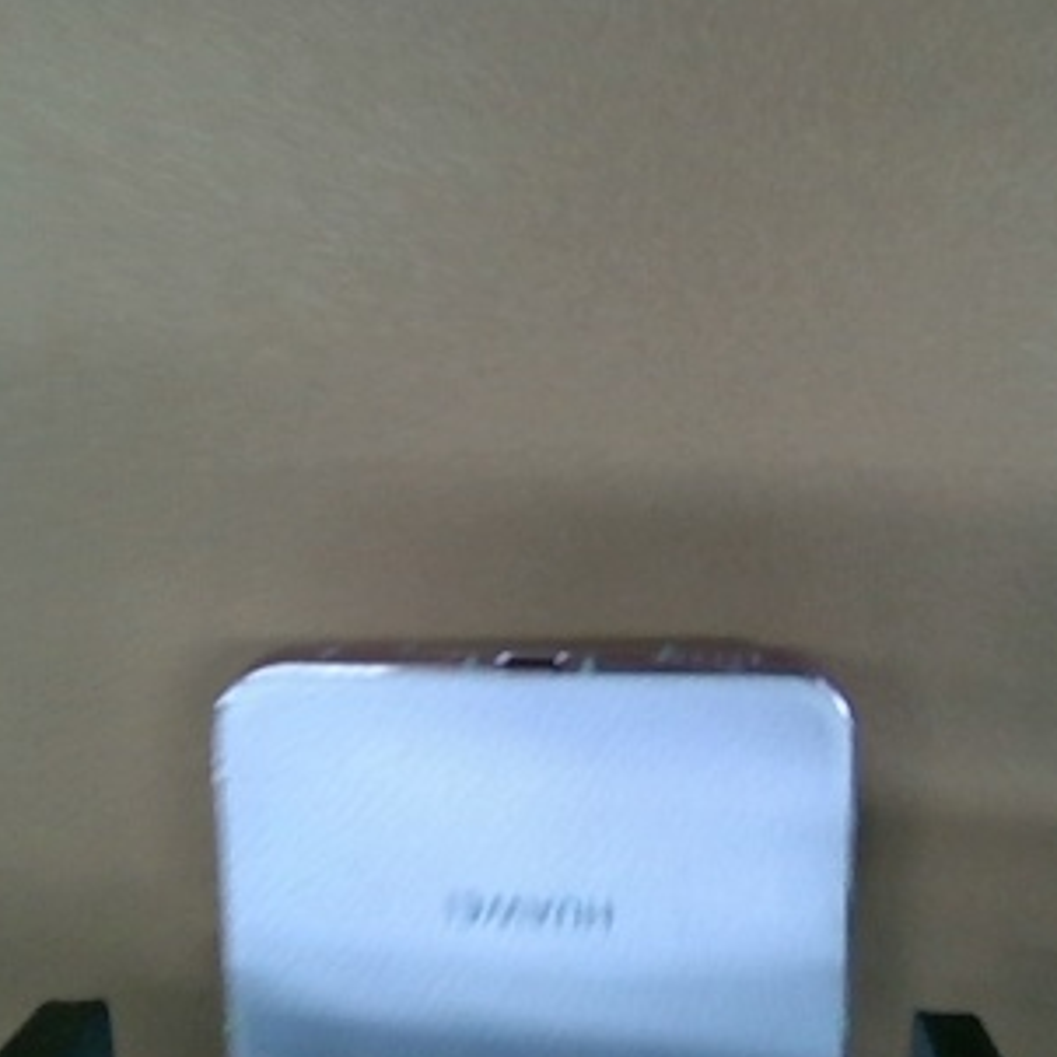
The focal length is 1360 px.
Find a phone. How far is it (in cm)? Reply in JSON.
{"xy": [540, 880], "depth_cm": 15.8}
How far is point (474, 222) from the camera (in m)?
0.161
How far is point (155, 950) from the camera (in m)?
0.175
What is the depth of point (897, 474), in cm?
16.6
